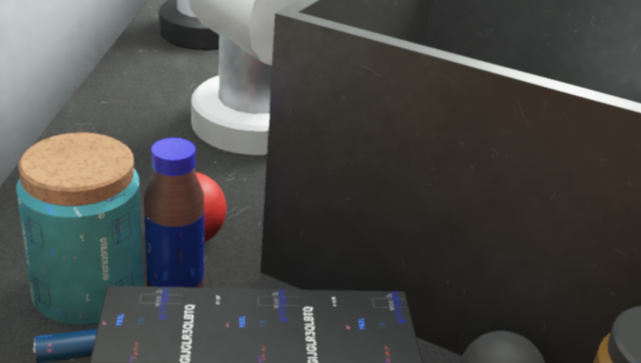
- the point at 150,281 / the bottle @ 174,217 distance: 69 millimetres.
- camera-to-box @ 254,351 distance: 485 millimetres.
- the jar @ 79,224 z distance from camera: 537 millimetres.
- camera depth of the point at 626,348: 428 millimetres.
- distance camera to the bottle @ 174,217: 572 millimetres.
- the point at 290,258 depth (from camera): 637 millimetres.
